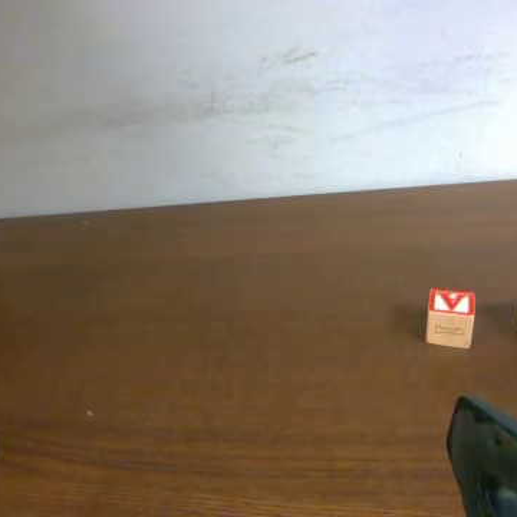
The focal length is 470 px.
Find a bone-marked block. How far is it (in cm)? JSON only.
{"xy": [450, 303], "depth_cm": 33.6}
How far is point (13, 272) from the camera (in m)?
0.56
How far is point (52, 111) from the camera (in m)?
0.63
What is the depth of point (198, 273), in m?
0.49
